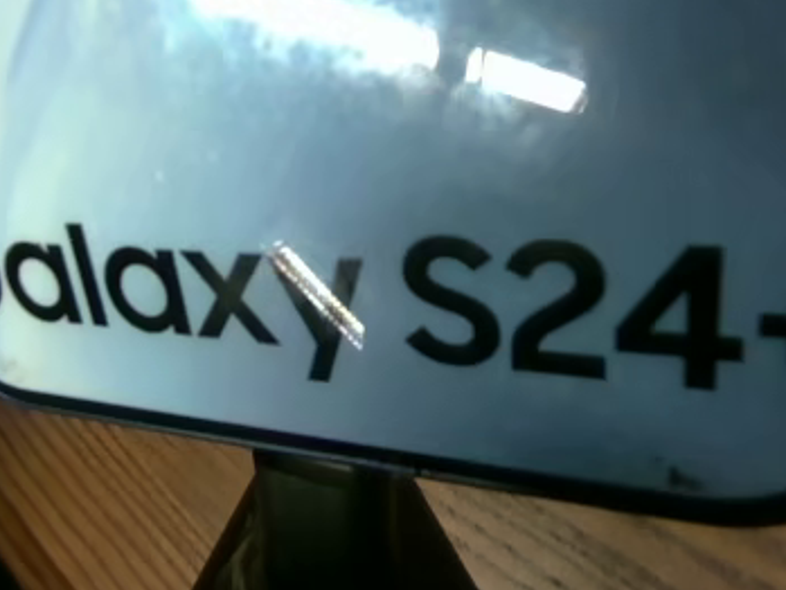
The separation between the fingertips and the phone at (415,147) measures 2.5 in.
